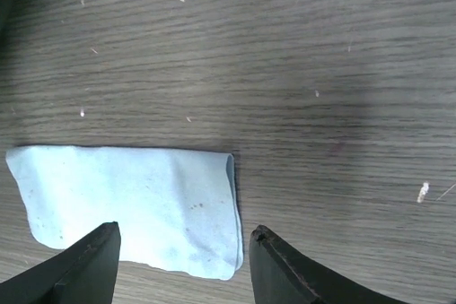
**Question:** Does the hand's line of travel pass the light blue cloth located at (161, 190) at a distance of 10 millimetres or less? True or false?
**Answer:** False.

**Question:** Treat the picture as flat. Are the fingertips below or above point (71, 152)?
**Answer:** Below.

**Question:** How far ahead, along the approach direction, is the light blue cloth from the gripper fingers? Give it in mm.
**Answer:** 42 millimetres.

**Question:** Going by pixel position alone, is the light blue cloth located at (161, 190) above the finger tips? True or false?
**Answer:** True.

